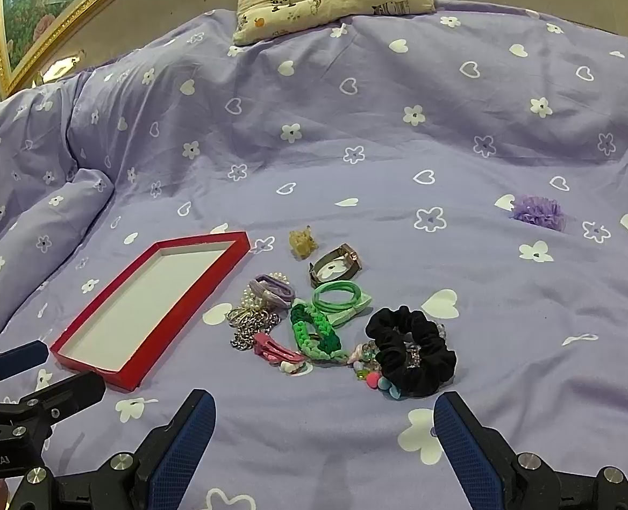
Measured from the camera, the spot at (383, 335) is 0.25 m away.
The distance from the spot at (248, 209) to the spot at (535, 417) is 0.54 m.
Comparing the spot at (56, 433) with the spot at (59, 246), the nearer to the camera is the spot at (56, 433).
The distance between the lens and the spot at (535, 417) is 0.16 m.
